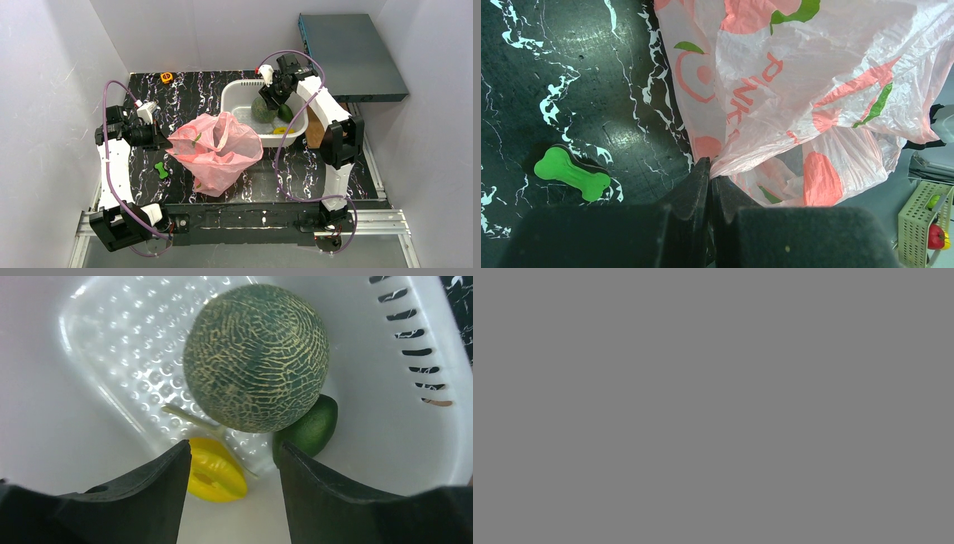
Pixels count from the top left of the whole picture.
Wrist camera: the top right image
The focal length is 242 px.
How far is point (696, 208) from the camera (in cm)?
7.9
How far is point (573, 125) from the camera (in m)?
0.267
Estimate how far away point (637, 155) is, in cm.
31.1
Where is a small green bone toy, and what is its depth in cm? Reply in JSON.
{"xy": [572, 173], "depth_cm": 25.4}
